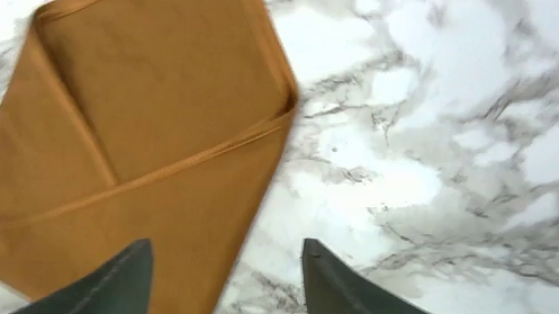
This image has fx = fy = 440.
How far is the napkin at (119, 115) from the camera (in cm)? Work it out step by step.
Actual size: about 22.4 cm
Endpoints: (15, 69), (269, 181)
Size in pixels = sqrt((269 - 15)^2 + (181 - 69)^2) = 278 px
Depth = focal length * actual size / size in pixels = 440 * 22.4 / 278 = 35.5 cm
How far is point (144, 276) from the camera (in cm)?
13.8
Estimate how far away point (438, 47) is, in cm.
32.8
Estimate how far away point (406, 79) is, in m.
0.331
